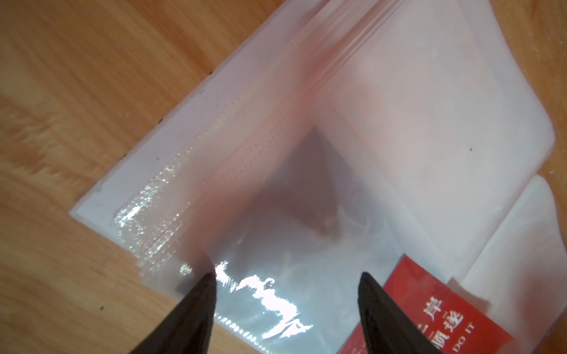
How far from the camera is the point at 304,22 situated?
4.41 inches

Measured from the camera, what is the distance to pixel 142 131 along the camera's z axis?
0.102 meters

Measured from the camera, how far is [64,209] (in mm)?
99

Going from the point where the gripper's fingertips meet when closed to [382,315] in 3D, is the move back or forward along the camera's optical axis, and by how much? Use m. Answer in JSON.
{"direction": "back", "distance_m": 0.023}

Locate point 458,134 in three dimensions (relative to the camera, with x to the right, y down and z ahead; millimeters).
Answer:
(110, -23, 125)

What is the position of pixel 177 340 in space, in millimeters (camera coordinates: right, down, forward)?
(-35, 51, 64)

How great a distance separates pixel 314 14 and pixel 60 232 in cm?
17.3

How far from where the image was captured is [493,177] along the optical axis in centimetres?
13.4

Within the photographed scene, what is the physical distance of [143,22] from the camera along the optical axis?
3.79 inches

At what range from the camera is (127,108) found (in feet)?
0.326

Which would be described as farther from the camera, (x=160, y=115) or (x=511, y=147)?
(x=511, y=147)

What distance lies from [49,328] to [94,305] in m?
0.022

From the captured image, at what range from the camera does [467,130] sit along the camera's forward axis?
0.126m

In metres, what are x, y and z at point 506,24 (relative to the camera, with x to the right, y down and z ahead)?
(0.154, -0.096, 0.137)

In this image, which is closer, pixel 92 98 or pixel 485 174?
pixel 92 98

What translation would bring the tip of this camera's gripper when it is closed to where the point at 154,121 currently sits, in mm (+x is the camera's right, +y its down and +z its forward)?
(-68, -76, 8)

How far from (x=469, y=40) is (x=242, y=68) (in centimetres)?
14.5

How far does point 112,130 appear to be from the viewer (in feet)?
0.326

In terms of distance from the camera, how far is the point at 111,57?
3.74 inches

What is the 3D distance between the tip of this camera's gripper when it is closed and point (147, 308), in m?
0.086

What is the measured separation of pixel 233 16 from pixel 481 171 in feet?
0.578

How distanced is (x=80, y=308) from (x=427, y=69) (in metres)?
0.234

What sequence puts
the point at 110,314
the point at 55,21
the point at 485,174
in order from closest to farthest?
the point at 55,21, the point at 110,314, the point at 485,174

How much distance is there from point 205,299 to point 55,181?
92 mm

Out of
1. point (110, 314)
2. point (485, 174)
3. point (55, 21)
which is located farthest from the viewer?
point (485, 174)

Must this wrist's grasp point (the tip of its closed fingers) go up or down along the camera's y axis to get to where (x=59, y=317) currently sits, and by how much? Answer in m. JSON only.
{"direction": "down", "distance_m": 0.021}

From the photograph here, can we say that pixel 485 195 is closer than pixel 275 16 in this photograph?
No
